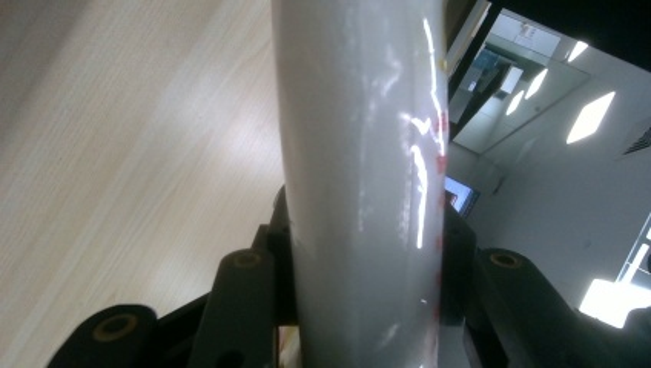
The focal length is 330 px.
### quick q: the point at (171,281) under 20 centimetres from the cam?
No.

### What distance separates the point at (131,266) from the camera in cm? No need to be exact.
25 centimetres.

### What distance is there between the point at (590,181) and the white bag at (361,137) in cm? No need to be exact.
323 centimetres.

### Which has the larger depth value, the point at (347,282) or the point at (80,121)?
The point at (80,121).

### How far apart are the point at (131,266) and the point at (347,282) in real space, point to point in cm? No need to be exact.
24 centimetres.

